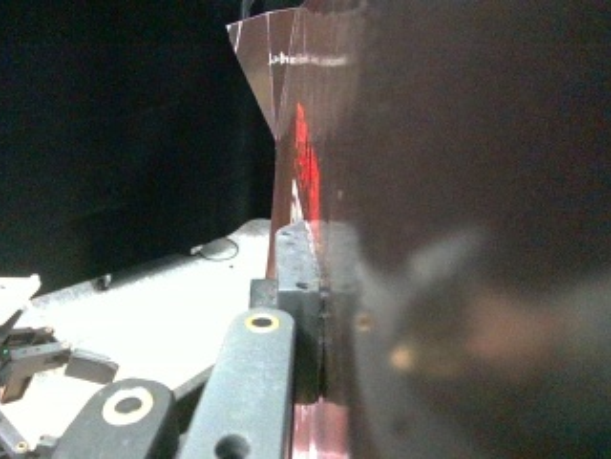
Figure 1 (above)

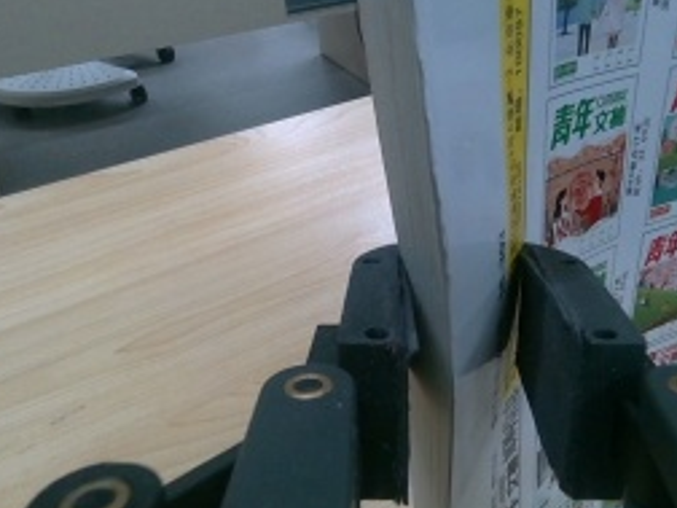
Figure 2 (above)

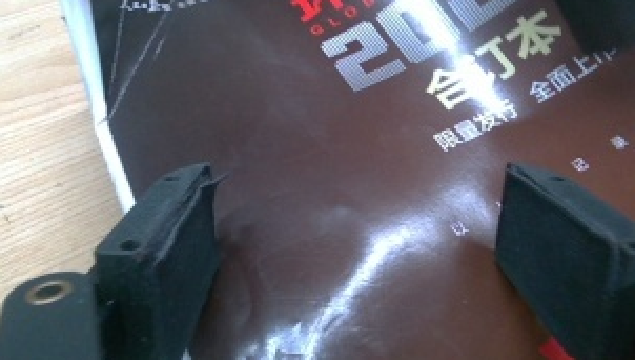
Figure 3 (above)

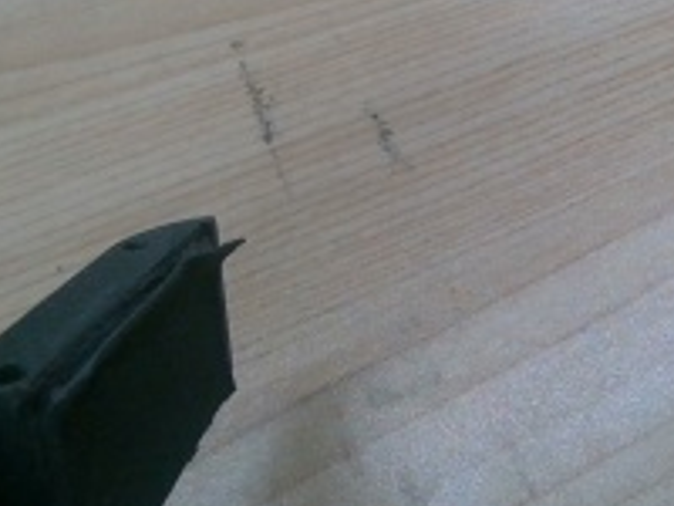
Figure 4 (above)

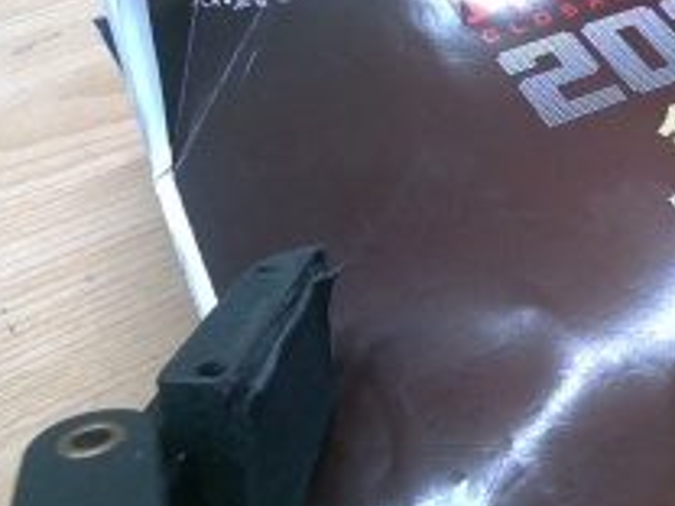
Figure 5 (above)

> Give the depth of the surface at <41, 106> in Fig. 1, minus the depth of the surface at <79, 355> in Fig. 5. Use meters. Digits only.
0.90
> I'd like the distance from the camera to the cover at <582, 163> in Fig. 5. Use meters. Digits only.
0.11
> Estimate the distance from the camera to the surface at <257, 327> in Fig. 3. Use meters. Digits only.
0.08
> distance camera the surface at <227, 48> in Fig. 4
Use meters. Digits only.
0.16
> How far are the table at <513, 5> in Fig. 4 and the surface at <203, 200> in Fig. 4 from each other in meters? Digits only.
0.08
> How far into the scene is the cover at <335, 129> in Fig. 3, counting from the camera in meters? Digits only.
0.11
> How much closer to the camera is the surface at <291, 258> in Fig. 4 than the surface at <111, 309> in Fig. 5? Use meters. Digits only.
0.03
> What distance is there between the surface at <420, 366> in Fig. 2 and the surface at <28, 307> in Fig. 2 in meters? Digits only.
0.29
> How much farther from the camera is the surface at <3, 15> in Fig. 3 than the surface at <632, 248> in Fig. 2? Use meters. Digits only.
0.08
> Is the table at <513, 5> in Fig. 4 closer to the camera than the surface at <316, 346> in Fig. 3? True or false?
False
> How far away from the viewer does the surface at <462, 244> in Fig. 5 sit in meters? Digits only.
0.10
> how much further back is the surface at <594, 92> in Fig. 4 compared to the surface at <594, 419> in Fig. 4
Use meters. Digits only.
0.03
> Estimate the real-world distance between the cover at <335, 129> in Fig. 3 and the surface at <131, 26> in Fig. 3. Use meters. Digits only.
0.07
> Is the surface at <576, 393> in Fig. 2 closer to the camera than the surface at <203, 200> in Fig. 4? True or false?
True
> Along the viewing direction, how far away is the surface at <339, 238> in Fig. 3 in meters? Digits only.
0.09
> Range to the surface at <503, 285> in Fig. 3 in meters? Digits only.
0.09
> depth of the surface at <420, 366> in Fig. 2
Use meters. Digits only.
0.10
